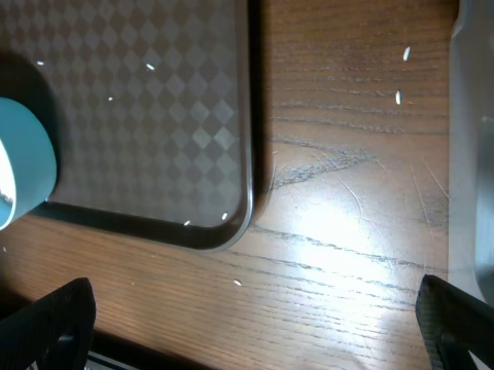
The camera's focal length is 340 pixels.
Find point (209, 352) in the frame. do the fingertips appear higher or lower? higher
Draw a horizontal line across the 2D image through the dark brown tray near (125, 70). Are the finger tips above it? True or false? false
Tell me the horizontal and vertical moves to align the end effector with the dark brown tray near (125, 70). 0.097 m to the left; 0.046 m up
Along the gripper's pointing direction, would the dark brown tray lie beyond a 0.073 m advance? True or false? true
